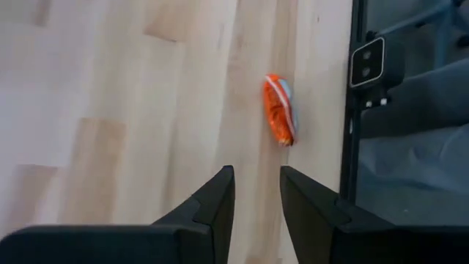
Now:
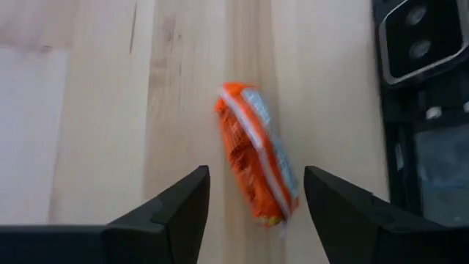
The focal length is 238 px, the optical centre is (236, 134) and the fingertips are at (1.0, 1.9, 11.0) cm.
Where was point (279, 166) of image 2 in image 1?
[293, 117]
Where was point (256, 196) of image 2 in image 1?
[280, 130]
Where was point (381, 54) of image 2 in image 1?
[350, 70]
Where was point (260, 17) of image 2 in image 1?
[289, 41]
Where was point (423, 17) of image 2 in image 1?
[369, 57]
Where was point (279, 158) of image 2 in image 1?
[293, 113]
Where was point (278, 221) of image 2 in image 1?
[289, 141]
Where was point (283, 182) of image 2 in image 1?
[294, 125]
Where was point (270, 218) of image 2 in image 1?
[286, 140]
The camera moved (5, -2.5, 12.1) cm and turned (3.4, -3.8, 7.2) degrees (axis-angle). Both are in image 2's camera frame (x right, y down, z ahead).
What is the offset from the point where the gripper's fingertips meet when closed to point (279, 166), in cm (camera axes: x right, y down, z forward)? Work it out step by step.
Same point in image 1: (293, 117)
Lens distortion: small
Corrected for the turn = (293, 117) rotated by (-3.4, 3.8, -7.2) degrees = (308, 123)
Disparity in y = 123 − 166 = -43 px
Pixels from centre = 123 − 134 = -11 px
Depth = (focal length × move down − pixels from centre × move ahead) ÷ disparity = (238 × (-2.5) − (-11) × 12.1) ÷ (-43) = (-595 − (-133.1)) ÷ (-43) = -461.9 ÷ (-43) = 10.7 cm
Right of the camera = (x − centre x) × depth ÷ focal length = (279 − 236) × 10.7 ÷ 238 = 1.9 cm
Down from the camera = (y − centre y) × depth ÷ focal length = (166 − 134) × 10.7 ÷ 238 = 1.4 cm
From the fingertips = (right, down, depth) − fingertips = (1.9, 1.4, 10.7) − (1.0, 1.9, 11.0) = (0.9, -0.5, -0.3) cm
If I closed now, would that point be between the fingertips? yes
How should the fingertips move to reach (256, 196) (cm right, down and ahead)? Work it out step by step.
Same point in image 1: (280, 130)
Lens distortion: small
Corrected for the turn = (280, 130) rotated by (-3.4, 3.8, -7.2) degrees = (297, 138)
Disparity in y = 138 − 196 = -58 px
Pixels from centre = 138 − 134 = 4 px
Depth = (focal length × move down − pixels from centre × move ahead) ÷ disparity = (238 × (-2.5) − 4 × 12.1) ÷ (-58) = (-595 − 48.4) ÷ (-58) = -643.4 ÷ (-58) = 11.1 cm
Right of the camera = (x − centre x) × depth ÷ focal length = (256 − 236) × 11.1 ÷ 238 = 0.9 cm
Down from the camera = (y − centre y) × depth ÷ focal length = (196 − 134) × 11.1 ÷ 238 = 2.9 cm
From the fingertips = (right, down, depth) − fingertips = (0.9, 2.9, 11.1) − (1.0, 1.9, 11.0) = (-0.1, 1.0, 0.1) cm
If I closed now, would that point be between the fingertips? maybe
